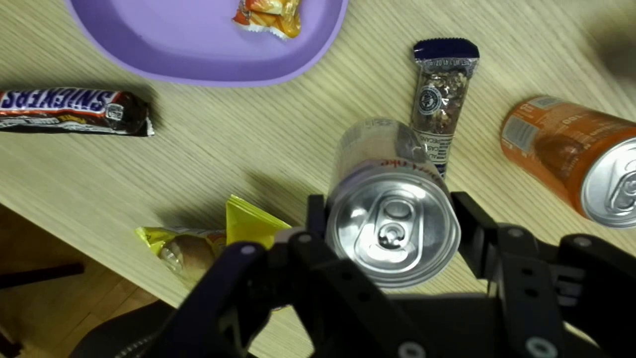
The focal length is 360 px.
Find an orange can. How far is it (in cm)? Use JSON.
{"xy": [566, 149], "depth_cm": 20.8}
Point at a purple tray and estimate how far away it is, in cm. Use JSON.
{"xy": [169, 35], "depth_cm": 26.4}
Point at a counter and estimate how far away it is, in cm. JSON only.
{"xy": [198, 164], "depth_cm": 30.4}
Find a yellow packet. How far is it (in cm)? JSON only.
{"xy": [198, 248], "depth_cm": 27.7}
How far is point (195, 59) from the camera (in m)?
0.267
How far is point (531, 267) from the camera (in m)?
0.094
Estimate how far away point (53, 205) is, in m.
0.323
